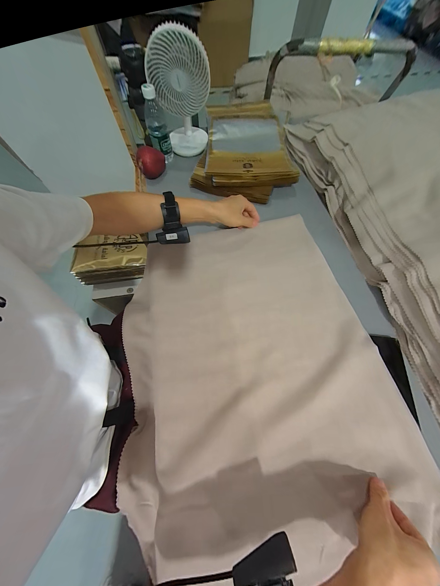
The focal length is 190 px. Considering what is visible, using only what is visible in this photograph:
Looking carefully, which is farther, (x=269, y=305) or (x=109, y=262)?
(x=109, y=262)

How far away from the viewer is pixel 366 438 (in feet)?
1.078

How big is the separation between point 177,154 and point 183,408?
2.432ft

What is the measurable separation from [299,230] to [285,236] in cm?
4.1

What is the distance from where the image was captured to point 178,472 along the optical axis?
30.6 centimetres

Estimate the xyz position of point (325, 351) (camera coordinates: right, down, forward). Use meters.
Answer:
(0.212, 0.119, 0.382)

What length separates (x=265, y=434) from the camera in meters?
0.329

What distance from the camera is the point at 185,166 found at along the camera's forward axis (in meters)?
0.603

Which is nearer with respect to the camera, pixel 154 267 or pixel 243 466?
pixel 243 466

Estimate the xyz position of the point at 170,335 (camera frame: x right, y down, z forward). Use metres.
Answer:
(-0.105, 0.092, 0.405)

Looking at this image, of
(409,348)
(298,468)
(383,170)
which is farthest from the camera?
(383,170)

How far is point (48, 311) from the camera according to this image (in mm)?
269

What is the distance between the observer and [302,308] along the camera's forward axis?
0.423 meters

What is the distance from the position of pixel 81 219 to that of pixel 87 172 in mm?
560

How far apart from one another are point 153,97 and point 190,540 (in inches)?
35.73

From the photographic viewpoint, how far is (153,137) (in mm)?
563

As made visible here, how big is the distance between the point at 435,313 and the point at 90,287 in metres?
1.113

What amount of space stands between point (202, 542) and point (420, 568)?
0.266 metres

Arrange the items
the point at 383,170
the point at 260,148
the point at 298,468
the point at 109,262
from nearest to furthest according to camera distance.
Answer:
the point at 298,468
the point at 383,170
the point at 260,148
the point at 109,262

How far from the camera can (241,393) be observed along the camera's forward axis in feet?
1.173

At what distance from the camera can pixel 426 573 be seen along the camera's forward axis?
212 millimetres

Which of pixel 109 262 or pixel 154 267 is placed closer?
pixel 154 267

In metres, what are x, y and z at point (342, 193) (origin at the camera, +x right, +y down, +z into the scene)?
(0.330, -0.269, 0.512)
